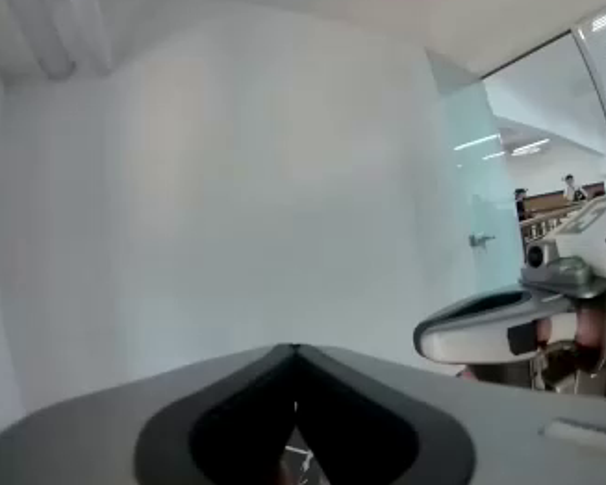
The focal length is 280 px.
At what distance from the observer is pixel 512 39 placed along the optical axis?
130.8 centimetres

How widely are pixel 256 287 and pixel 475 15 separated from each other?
1.971 meters

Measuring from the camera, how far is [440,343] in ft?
0.554

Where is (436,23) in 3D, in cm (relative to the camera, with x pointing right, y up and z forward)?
(84.2, 132.3, 132.3)

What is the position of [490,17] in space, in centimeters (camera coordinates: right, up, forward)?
(117.2, 133.5, 120.7)

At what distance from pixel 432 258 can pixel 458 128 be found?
786 mm

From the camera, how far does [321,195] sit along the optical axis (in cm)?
117.5

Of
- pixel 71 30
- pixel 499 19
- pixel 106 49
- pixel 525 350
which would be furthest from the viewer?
pixel 499 19

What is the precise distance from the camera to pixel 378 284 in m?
1.271

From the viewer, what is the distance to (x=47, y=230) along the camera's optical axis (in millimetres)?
844

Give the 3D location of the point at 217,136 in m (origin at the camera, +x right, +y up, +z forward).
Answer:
(-0.339, 0.421, 1.029)

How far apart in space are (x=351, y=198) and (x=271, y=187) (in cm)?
36.1

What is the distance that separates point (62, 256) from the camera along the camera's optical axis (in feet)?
2.844

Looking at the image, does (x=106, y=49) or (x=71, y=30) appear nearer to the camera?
(x=71, y=30)

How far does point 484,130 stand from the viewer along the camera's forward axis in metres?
1.521

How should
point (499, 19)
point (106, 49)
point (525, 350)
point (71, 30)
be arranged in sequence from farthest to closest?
point (499, 19), point (106, 49), point (71, 30), point (525, 350)

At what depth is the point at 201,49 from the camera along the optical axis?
0.976 metres

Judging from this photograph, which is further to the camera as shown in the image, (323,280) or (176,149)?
(323,280)

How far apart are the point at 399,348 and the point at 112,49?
189.4cm

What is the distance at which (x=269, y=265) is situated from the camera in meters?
1.117

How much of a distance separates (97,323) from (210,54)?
1.188 meters

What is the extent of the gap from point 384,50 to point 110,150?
142.5 centimetres

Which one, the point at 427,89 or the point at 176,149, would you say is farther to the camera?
the point at 427,89
